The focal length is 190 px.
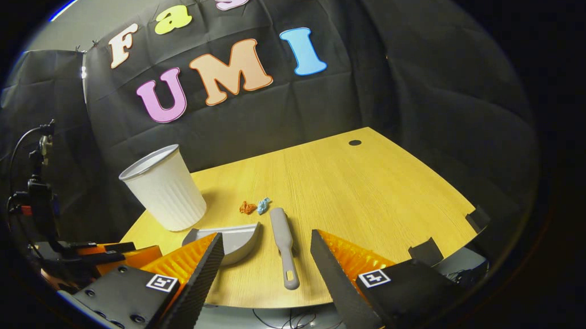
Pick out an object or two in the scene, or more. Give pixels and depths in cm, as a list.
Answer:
- dustpan [236,239]: 36.9 cm
- broom [284,242]: 29.1 cm
- table [366,194]: 42.6 cm
- garbage bin [166,188]: 37.3 cm

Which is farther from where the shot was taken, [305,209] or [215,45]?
[215,45]

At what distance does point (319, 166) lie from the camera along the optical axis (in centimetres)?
60.8

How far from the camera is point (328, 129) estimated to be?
0.874m

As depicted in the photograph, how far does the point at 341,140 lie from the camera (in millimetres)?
777

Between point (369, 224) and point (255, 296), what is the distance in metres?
0.262

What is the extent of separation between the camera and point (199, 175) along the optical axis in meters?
0.818

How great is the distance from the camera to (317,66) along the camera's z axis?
727 millimetres

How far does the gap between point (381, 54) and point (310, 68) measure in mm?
425

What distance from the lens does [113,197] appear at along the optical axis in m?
0.749

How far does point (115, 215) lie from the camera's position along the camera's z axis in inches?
29.15

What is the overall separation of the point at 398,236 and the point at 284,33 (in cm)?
89.0

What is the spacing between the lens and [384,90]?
82.2 cm

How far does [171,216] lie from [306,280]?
1.240 ft

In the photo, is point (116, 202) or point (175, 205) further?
point (116, 202)

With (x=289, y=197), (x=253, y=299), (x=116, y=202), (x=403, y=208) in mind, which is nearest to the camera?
(x=253, y=299)

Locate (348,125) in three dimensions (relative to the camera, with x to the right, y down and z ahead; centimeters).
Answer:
(27.5, -21.5, 88.0)

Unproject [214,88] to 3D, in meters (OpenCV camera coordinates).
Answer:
(-0.327, -0.386, 0.712)
